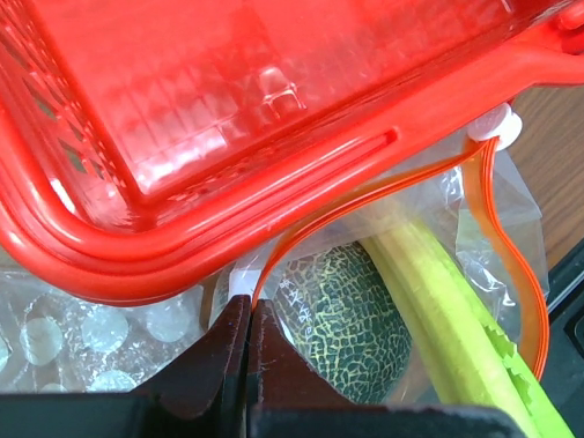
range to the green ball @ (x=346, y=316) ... 20.9 centimetres
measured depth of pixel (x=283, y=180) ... 12.0 centimetres
